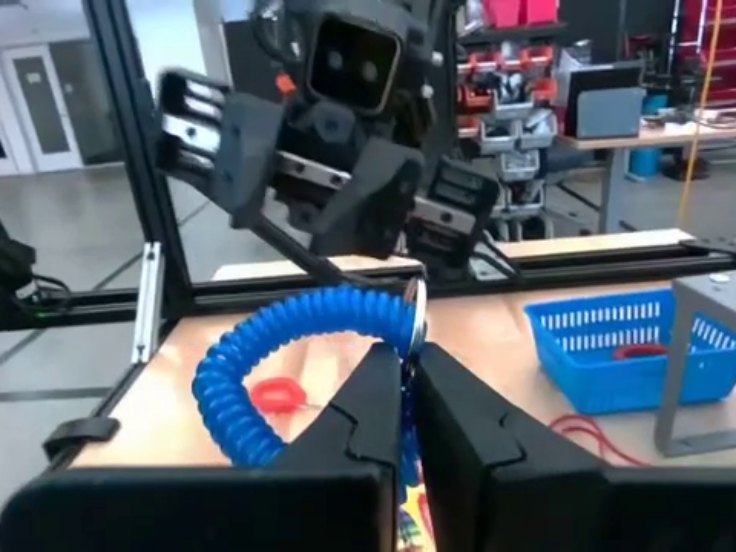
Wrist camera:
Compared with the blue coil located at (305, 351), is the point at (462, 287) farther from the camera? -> yes
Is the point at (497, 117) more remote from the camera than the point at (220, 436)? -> yes
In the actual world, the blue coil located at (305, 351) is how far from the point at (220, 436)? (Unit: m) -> 0.451
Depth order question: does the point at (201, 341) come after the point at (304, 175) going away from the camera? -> yes
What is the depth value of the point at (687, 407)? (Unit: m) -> 0.409
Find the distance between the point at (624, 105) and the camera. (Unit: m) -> 1.948
